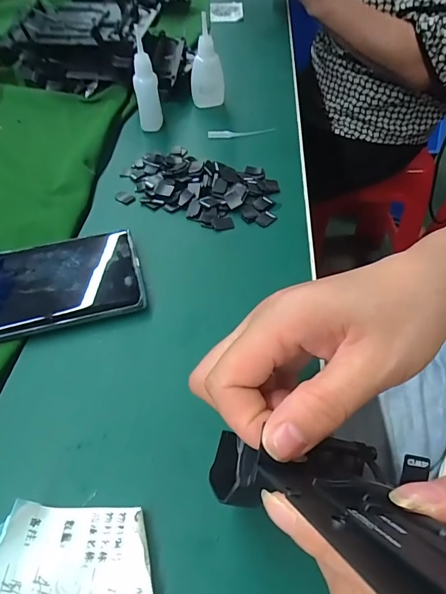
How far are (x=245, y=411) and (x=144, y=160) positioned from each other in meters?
0.281

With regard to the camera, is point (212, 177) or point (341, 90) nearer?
point (212, 177)

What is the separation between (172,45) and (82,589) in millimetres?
475

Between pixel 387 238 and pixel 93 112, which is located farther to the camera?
pixel 387 238

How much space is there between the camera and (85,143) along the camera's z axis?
358 mm

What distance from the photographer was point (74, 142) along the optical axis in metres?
0.366

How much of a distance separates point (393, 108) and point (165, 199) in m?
0.576

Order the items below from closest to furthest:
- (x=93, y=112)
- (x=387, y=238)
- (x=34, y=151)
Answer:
(x=34, y=151), (x=93, y=112), (x=387, y=238)

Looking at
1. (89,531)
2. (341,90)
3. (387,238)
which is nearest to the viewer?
(89,531)

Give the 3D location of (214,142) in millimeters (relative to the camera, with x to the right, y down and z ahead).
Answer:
(-8, -152, 390)

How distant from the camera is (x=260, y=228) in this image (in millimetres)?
299

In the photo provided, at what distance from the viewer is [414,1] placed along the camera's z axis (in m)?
0.556

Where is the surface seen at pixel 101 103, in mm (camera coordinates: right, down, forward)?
(-129, -205, 419)

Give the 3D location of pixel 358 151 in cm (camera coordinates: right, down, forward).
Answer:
(26.0, -28.1, 76.4)

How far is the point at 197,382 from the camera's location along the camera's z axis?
15.9 cm

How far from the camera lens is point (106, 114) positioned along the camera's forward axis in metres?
0.397

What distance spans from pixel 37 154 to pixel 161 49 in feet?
0.601

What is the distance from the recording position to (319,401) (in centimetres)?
13.2

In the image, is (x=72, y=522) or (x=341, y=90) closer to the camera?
(x=72, y=522)

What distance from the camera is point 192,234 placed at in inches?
11.72

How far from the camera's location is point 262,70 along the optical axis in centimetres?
51.1

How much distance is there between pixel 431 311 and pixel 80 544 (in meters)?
0.170

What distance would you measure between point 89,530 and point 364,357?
0.451ft
